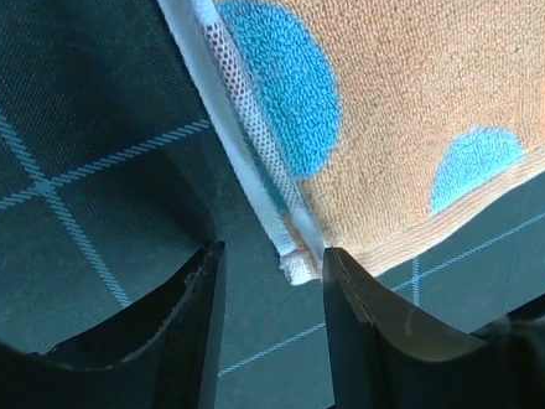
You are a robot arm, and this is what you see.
camera-to-point (529,76) distance (inches) = 5.8
point (73,172) camera depth (inches) = 4.8
point (358,127) / point (296,224) distance (inches) = 1.4
lens-to-point (26,32) distance (inches) = 3.9
camera-to-point (296,224) distance (inches) = 6.0
point (217,177) distance from lens (inches) = 5.5
